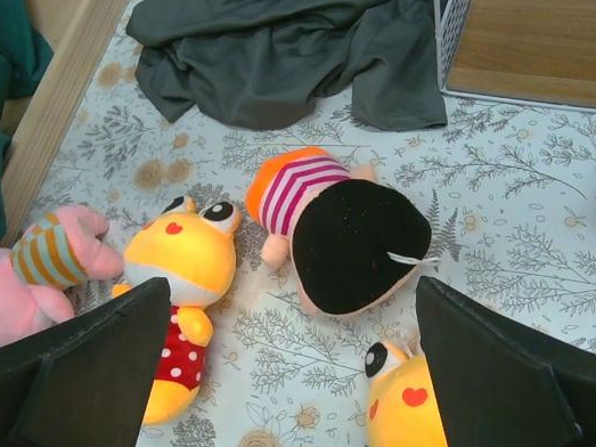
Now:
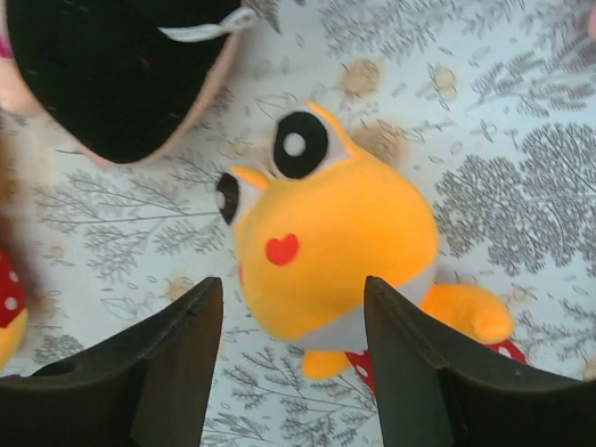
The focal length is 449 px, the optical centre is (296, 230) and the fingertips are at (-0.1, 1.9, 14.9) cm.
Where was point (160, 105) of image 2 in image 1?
[367, 289]
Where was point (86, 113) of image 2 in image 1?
[324, 279]
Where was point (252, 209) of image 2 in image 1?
[394, 369]
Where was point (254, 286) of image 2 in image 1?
[385, 417]
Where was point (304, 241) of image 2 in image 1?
[431, 395]
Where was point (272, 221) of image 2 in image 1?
[412, 377]
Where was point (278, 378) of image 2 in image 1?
out of view
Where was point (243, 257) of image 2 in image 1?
[381, 396]
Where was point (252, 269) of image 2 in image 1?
[388, 405]
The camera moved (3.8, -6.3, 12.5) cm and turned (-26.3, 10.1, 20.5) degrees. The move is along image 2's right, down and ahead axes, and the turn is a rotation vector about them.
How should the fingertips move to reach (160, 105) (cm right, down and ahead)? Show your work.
Match in image 1: (367, 289)
Lens distortion: small
Corrected for the turn = (367, 289) rotated by (26.3, -10.1, -20.5) degrees = (268, 66)
Disparity in x = 268 - 160 = 108 px
Pixels from centre = 268 - 296 = -28 px
Depth = (focal length * move right - pixels from centre * move ahead) / disparity = (449 * 3.8 - (-28) * 12.5) / 108 = (1706.2 - (-350)) / 108 = 2056.2 / 108 = 19.0 cm
Right of the camera = (x - centre x) * depth / focal length = (160 - 296) * 19.0 / 449 = -5.8 cm
Down from the camera = (y - centre y) * depth / focal length = (105 - 230) * 19.0 / 449 = -5.3 cm
Offset = (right, down, depth) - fingertips = (-5.8, -5.3, 19.0) - (-0.1, 1.9, 14.9) = (-5.7, -7.2, 4.1) cm
Between the fingers? no
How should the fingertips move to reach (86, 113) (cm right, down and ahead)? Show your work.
Match in image 1: (324, 279)
Lens distortion: small
Corrected for the turn = (324, 279) rotated by (26.3, -10.1, -20.5) degrees = (222, 71)
Disparity in x = 222 - 86 = 136 px
Pixels from centre = 222 - 296 = -74 px
Depth = (focal length * move right - pixels from centre * move ahead) / disparity = (449 * 3.8 - (-74) * 12.5) / 136 = (1706.2 - (-925)) / 136 = 2631.2 / 136 = 19.3 cm
Right of the camera = (x - centre x) * depth / focal length = (86 - 296) * 19.3 / 449 = -9.0 cm
Down from the camera = (y - centre y) * depth / focal length = (113 - 230) * 19.3 / 449 = -5.0 cm
Offset = (right, down, depth) - fingertips = (-9.0, -5.0, 19.3) - (-0.1, 1.9, 14.9) = (-8.9, -6.9, 4.4) cm
Between the fingers? no
